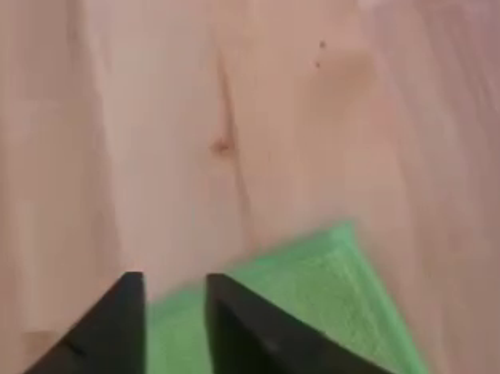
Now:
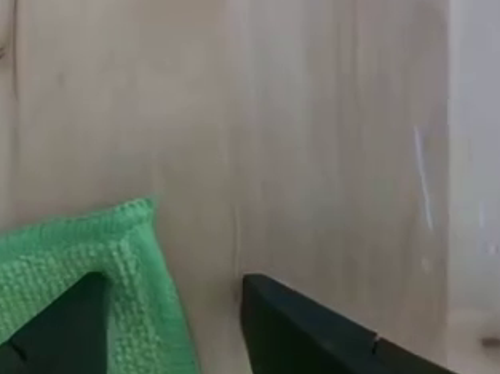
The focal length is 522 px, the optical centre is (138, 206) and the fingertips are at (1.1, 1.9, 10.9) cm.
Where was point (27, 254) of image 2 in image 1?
[268, 271]
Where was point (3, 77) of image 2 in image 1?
[230, 161]
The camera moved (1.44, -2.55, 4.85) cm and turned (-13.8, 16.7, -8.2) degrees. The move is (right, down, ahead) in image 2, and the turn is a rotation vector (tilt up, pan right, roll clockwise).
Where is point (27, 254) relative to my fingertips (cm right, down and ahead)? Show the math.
In image 1: (268, 271)
Lens distortion: small
With the camera's turn undone = (268, 271) rotated by (13.8, -16.7, 8.2) degrees = (112, 151)
Disparity in y = 151 − 254 = -103 px
Pixels from centre = 151 − 206 = -55 px
Depth = (focal length × move down − pixels from centre × move ahead) ÷ disparity = (522 × (-2.55) − (-55) × 4.85) ÷ (-103) = (-1331.1 − (-266.75)) ÷ (-103) = -1064.35 ÷ (-103) = 10.3 cm
Right of the camera = (x − centre x) × depth ÷ focal length = (27 − 138) × 10.3 ÷ 522 = -2.2 cm
Down from the camera = (y − centre y) × depth ÷ focal length = (254 − 206) × 10.3 ÷ 522 = 0.9 cm
From the fingertips = (right, down, depth) − fingertips = (-2.2, 0.9, 10.3) − (1.1, 1.9, 10.9) = (-3.3, -1.0, -0.6) cm
Between the fingers? maybe
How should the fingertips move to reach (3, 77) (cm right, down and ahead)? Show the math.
In image 1: (230, 161)
Lens distortion: small
With the camera's turn undone = (230, 161) rotated by (13.8, -16.7, 8.2) degrees = (92, 33)
Disparity in x = 92 − 3 = 89 px
Pixels from centre = 92 − 138 = -46 px
Depth = (focal length × move right − pixels from centre × move ahead) ÷ disparity = (522 × 1.44 − (-46) × 4.85) ÷ 89 = (751.68 − (-223.1)) ÷ 89 = 974.78 ÷ 89 = 11.0 cm
Right of the camera = (x − centre x) × depth ÷ focal length = (3 − 138) × 11.0 ÷ 522 = -2.8 cm
Down from the camera = (y − centre y) × depth ÷ focal length = (77 − 206) × 11.0 ÷ 522 = -2.7 cm
From the fingertips = (right, down, depth) − fingertips = (-2.8, -2.7, 11.0) − (1.1, 1.9, 10.9) = (-3.9, -4.6, 0.1) cm
Between the fingers? no
